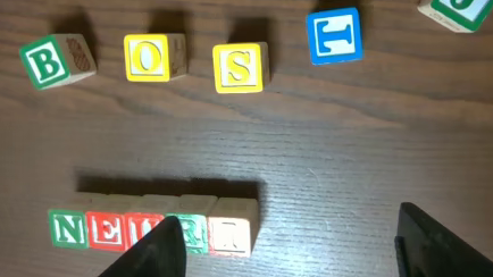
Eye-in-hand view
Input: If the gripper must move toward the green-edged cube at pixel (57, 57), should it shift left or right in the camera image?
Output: left
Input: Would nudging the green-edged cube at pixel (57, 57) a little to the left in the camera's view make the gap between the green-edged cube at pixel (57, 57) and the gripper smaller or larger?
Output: larger
